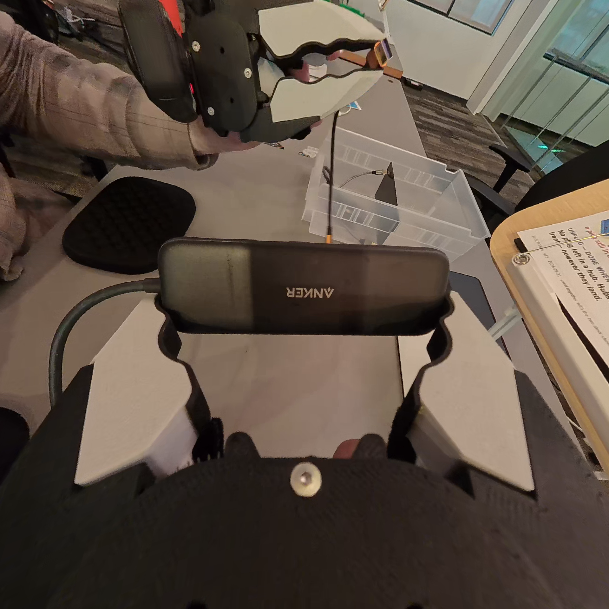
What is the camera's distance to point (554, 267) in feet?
0.752

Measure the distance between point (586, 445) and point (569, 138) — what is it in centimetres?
489.8

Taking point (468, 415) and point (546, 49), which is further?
point (546, 49)

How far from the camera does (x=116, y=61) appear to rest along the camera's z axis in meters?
2.204

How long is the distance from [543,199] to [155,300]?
1.550 metres

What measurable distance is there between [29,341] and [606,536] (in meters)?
0.400

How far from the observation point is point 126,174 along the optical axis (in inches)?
16.85

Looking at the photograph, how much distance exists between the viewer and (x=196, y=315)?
106 millimetres

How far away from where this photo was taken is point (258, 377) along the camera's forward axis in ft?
0.982

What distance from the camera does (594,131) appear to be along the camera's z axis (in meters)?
3.680

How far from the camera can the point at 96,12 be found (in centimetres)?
260.4

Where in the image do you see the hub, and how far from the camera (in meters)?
(303, 283), 0.105 meters

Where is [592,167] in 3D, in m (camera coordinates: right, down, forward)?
(1.111, -0.526, 0.984)

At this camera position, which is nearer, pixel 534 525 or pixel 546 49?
pixel 534 525

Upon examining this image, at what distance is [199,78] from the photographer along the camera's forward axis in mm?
206

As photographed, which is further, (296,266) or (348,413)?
(348,413)

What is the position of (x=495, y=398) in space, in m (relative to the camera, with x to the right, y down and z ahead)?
(0.052, 0.026, 0.070)

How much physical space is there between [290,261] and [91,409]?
0.249 ft
